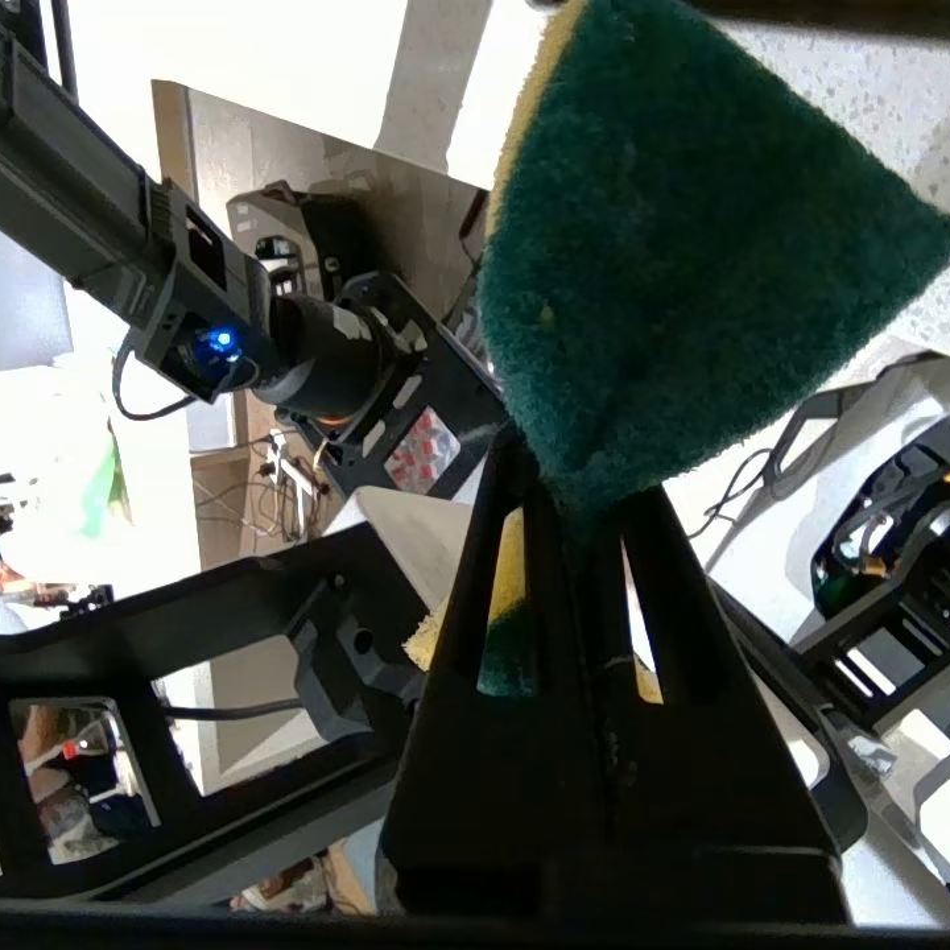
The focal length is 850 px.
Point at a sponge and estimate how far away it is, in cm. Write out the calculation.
Pixel: (678, 238)
Opposite edges: (519, 428), (792, 89)
Span in pixels = sqrt((792 - 519)**2 + (428 - 89)**2) = 435 px
Actual span ~ 5.0 cm
Depth = focal length * actual span / span in pixels = 850 * 5.0 / 435 = 9.8 cm
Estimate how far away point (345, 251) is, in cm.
223.9
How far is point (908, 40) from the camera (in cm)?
29.1
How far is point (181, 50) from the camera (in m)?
0.846
